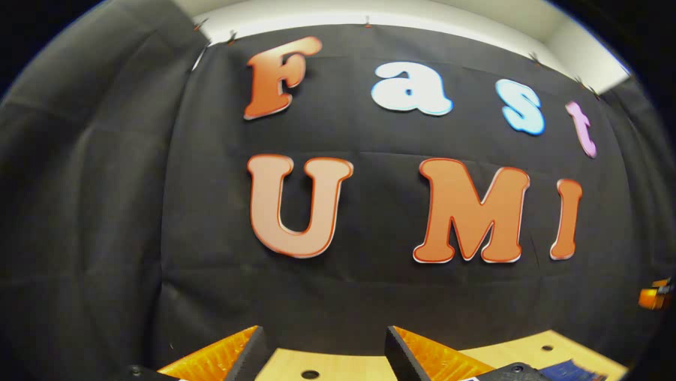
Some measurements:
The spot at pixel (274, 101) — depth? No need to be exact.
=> about 72 centimetres
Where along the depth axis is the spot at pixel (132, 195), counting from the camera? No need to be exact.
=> about 53 centimetres
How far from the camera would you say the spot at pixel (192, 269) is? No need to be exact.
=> about 65 centimetres
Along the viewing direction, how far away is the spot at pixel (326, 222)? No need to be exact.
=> about 67 centimetres
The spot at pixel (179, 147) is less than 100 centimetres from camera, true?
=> yes
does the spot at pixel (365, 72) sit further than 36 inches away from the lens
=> no
